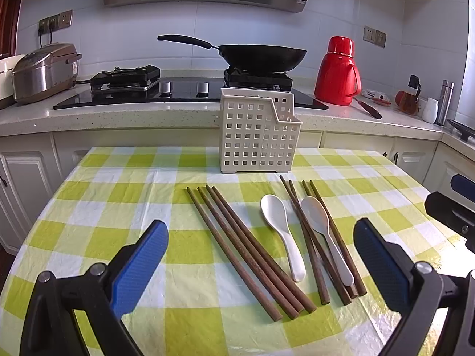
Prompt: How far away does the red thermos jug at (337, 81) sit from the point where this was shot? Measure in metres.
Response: In camera coordinates, the red thermos jug at (337, 81) has a depth of 0.681 metres.

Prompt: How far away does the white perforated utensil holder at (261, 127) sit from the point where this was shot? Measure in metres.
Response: In camera coordinates, the white perforated utensil holder at (261, 127) has a depth of 0.391 metres.

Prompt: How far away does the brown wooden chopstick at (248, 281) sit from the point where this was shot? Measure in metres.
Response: In camera coordinates, the brown wooden chopstick at (248, 281) has a depth of 0.216 metres.

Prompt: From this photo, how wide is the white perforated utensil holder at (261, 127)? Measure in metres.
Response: From the image, the width of the white perforated utensil holder at (261, 127) is estimated at 0.144 metres.

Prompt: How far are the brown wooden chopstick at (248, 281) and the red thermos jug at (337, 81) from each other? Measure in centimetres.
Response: The distance from the brown wooden chopstick at (248, 281) to the red thermos jug at (337, 81) is 66.3 centimetres.

